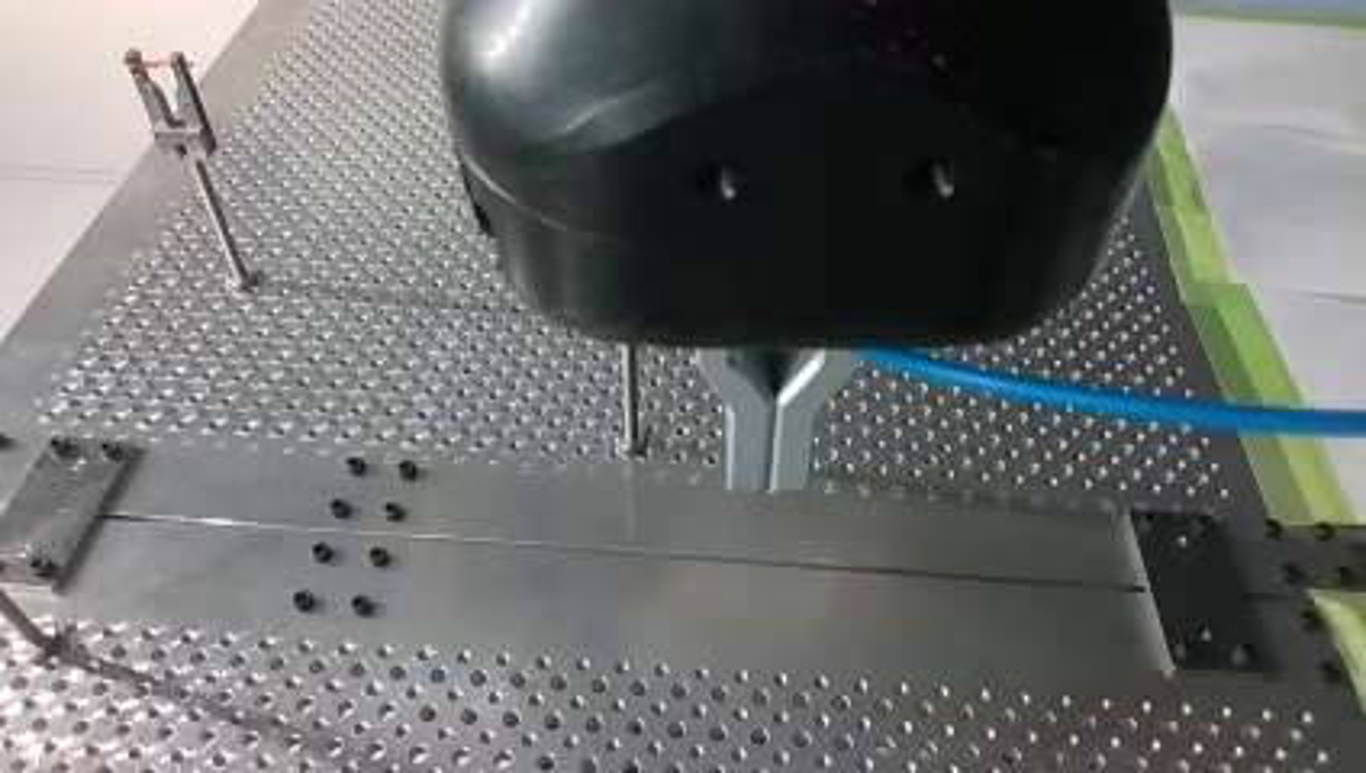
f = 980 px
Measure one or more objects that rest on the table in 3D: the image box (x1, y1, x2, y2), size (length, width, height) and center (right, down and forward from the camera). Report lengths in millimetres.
thin metal post: [619, 345, 644, 454]; [27, 13, 55]; [-30, 10, 578] mm

